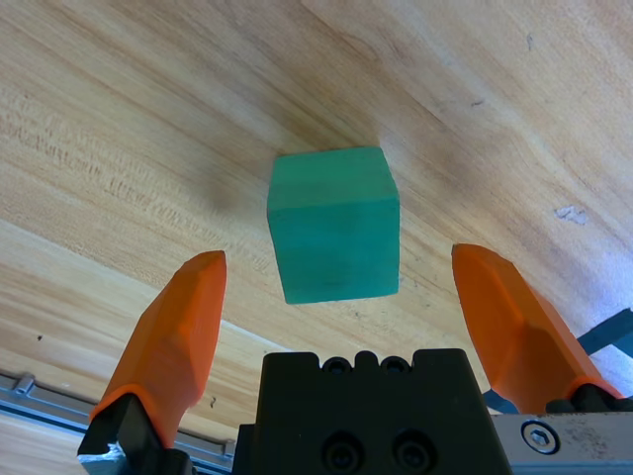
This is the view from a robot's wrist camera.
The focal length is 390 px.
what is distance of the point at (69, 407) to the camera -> 23.5 cm
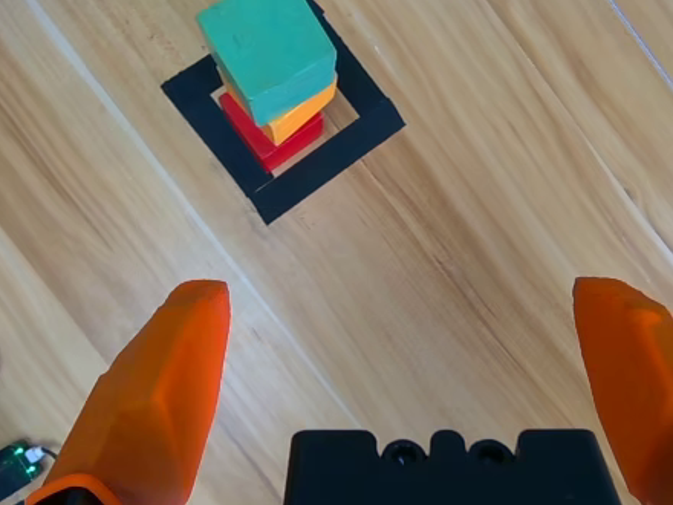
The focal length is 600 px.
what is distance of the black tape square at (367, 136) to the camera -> 35.9 cm
